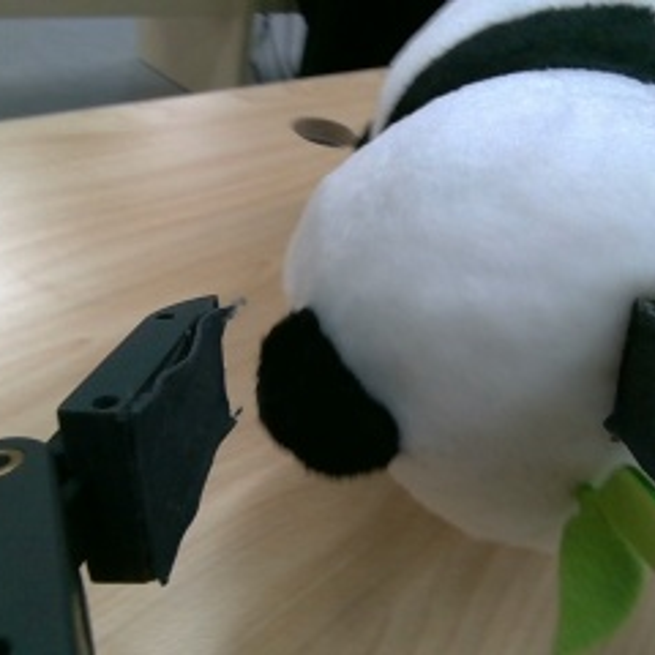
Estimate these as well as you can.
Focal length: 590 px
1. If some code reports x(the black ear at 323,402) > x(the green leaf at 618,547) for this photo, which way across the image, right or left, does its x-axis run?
left
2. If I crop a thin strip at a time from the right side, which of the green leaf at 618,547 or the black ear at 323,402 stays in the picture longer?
the black ear
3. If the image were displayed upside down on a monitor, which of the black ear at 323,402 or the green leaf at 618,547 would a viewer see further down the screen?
the black ear
